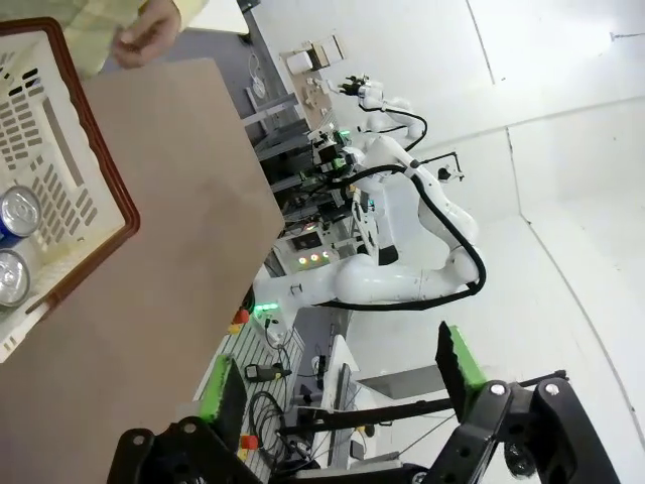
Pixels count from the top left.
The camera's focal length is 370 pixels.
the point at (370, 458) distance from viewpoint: 1.452 meters.
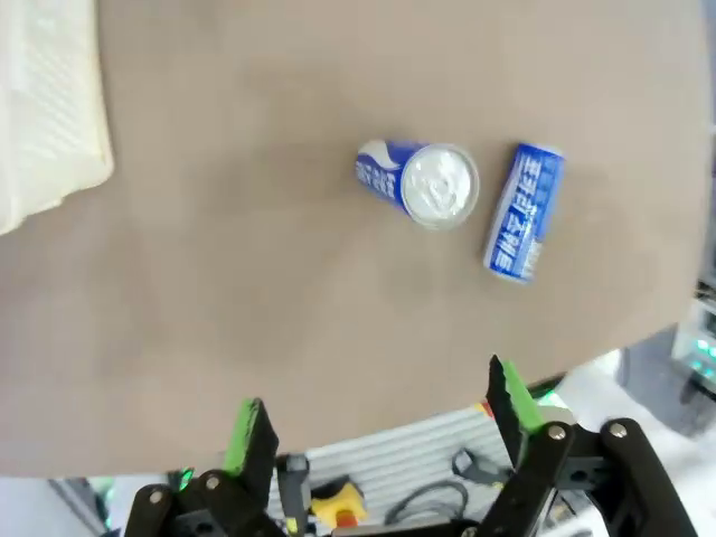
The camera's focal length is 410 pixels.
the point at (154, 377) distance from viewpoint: 0.379 meters.
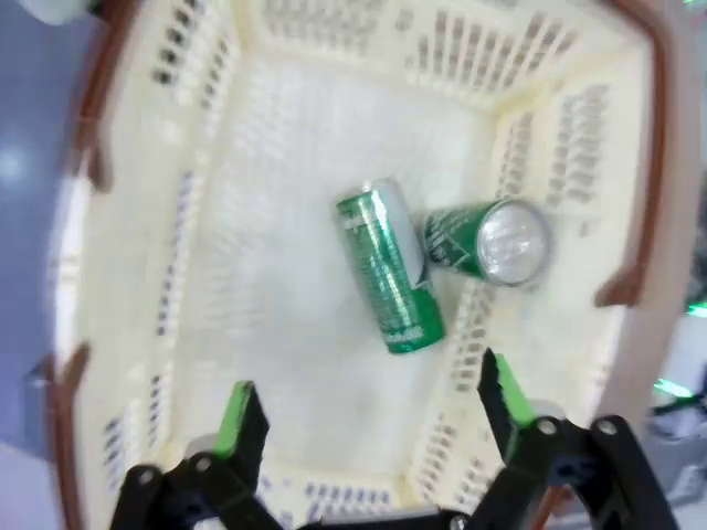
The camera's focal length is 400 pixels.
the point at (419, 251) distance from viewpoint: 0.304 meters.
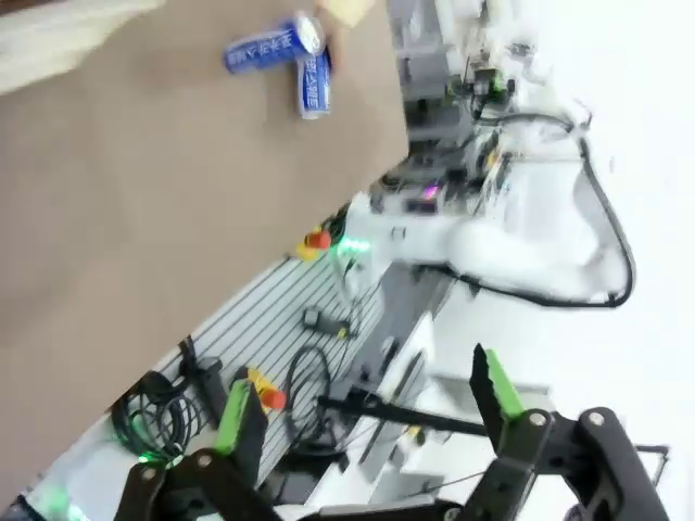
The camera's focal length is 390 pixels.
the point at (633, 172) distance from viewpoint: 3.366 meters.
